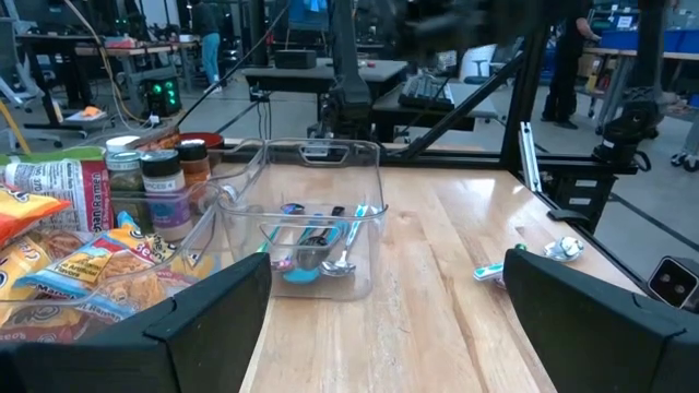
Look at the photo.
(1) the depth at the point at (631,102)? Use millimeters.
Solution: 705
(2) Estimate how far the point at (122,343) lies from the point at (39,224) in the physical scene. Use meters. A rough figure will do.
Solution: 0.36
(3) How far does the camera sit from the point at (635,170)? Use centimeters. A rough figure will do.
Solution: 76
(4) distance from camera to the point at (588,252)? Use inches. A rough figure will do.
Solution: 19
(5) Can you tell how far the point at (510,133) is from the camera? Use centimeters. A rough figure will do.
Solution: 73
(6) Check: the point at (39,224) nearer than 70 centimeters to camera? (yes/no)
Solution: yes
